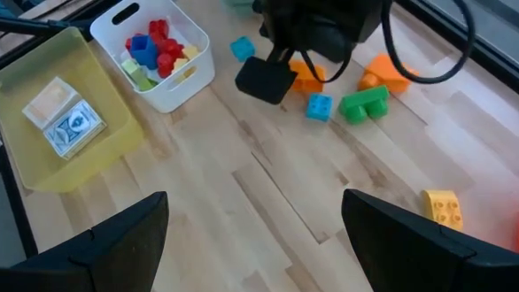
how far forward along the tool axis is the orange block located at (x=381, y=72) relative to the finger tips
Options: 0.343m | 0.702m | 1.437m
0.343m

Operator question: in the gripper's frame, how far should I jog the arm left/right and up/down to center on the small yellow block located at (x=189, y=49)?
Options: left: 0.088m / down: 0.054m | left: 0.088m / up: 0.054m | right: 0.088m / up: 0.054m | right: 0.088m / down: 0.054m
left: 0.088m / up: 0.054m

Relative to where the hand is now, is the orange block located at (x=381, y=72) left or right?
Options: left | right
right

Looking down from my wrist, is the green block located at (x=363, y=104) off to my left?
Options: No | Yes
No

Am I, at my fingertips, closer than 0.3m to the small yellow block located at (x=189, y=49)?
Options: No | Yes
No

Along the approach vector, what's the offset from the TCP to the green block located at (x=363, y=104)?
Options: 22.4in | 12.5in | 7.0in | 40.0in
12.5in

